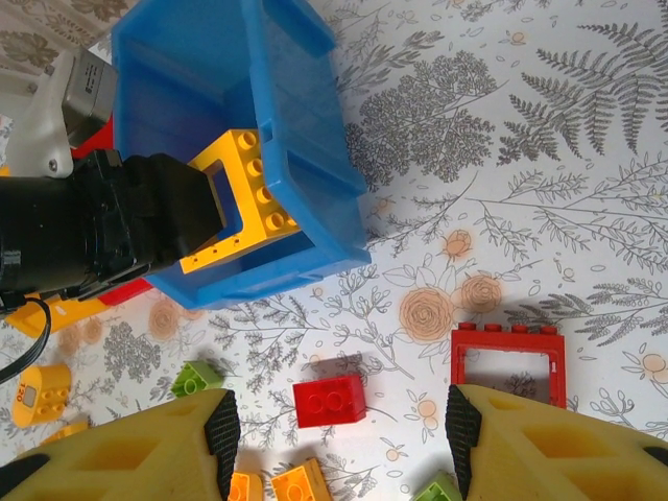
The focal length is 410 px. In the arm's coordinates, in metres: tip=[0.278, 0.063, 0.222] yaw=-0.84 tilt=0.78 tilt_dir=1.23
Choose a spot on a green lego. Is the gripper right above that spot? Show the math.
Green lego: at (195, 378)
Where the gripper would land: (465, 366)
Gap right in the picture ~ -0.231 m
Gap up in the picture ~ -0.012 m
Picture right, in the arm's axes = (cos(yaw), sin(yaw)) = (cos(-0.84), sin(-0.84)) = (0.667, -0.745)
Picture up, in the arm's axes = (-sin(yaw), cos(yaw)) = (0.745, 0.667)
Move = gap right * picture right + gap up * picture up = -0.231 * (0.667, -0.745) + (-0.012) * (0.745, 0.667) = (-0.163, 0.164) m
Goal = tip + move = (0.278, 0.063) + (-0.163, 0.164) = (0.115, 0.227) m
Distance to move = sqrt((-0.163)**2 + 0.164**2) = 0.231 m
Lined up (within 0.02 m)? 0.231 >= 0.02, so no
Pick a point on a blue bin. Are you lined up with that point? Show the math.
Blue bin: at (207, 67)
Where the gripper would land: (465, 366)
Gap right in the picture ~ -0.198 m
Gap up in the picture ~ 0.260 m
Picture right, in the arm's axes = (cos(yaw), sin(yaw)) = (cos(-0.84), sin(-0.84)) = (0.667, -0.745)
Picture up, in the arm's axes = (-sin(yaw), cos(yaw)) = (0.745, 0.667)
Move = gap right * picture right + gap up * picture up = -0.198 * (0.667, -0.745) + 0.260 * (0.745, 0.667) = (0.062, 0.321) m
Goal = tip + move = (0.278, 0.063) + (0.062, 0.321) = (0.340, 0.384) m
Distance to move = sqrt(0.062**2 + 0.321**2) = 0.327 m
Lined up (within 0.02 m)? 0.327 >= 0.02, so no
